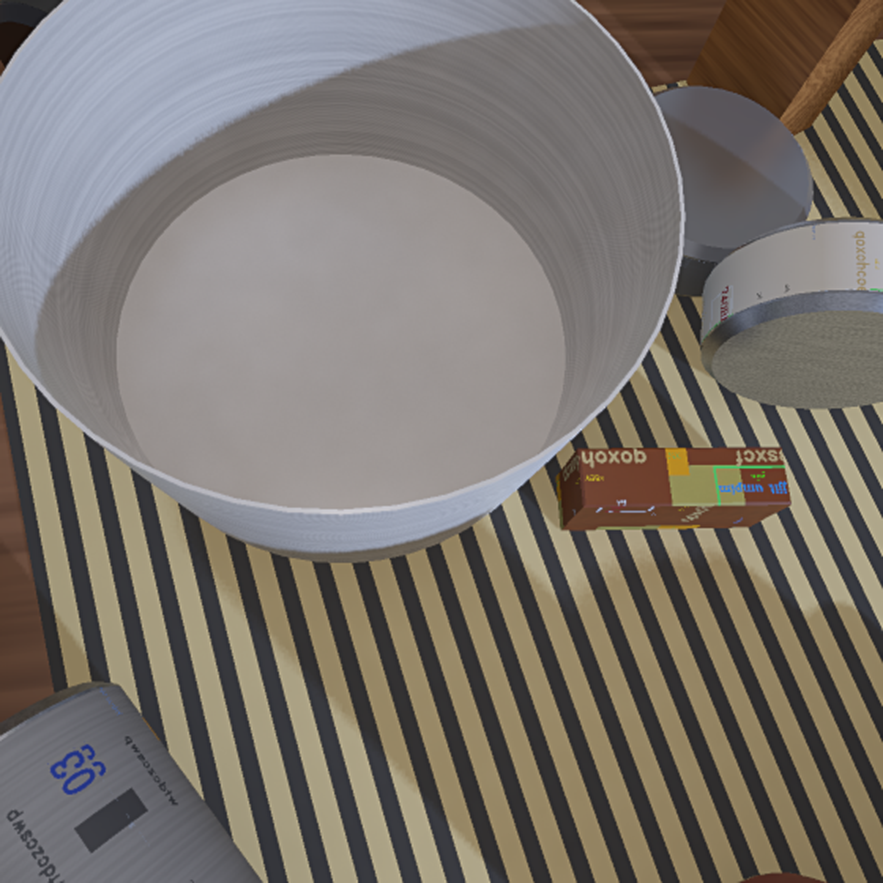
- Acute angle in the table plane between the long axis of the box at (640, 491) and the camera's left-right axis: 2 deg
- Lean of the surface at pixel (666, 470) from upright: 90 deg
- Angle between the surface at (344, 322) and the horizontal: 0 deg
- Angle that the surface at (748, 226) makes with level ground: 0 deg
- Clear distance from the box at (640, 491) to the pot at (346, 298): 0.6 centimetres
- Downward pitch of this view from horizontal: 70 deg
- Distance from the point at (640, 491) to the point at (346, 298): 13.8 centimetres
